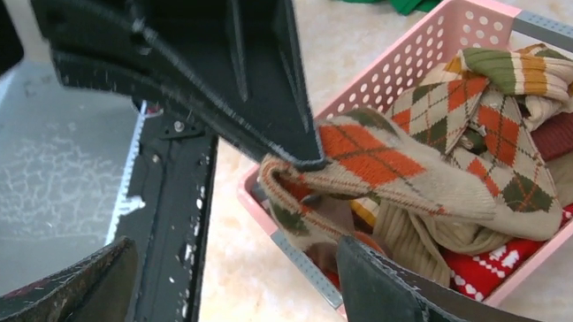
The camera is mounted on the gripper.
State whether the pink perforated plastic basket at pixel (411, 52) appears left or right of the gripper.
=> Right.
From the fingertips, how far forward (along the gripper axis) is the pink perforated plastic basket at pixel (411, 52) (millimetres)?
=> 268mm.
